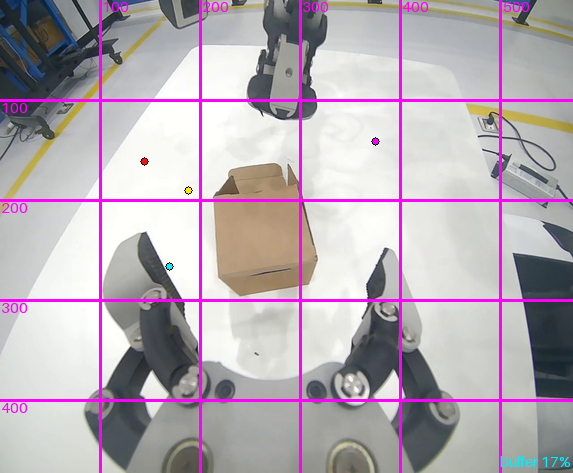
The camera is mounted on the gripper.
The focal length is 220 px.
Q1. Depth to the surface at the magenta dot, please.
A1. Roughly 0.338 metres.

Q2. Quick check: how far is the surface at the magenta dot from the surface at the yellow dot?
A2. Looks like 0.303 metres.

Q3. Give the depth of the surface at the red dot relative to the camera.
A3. 0.339 metres from the camera.

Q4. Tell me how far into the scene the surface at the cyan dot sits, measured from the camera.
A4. Roughly 0.258 metres from the viewpoint.

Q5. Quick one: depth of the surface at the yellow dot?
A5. Around 0.309 metres.

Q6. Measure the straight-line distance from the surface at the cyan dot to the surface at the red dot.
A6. About 0.196 metres apart.

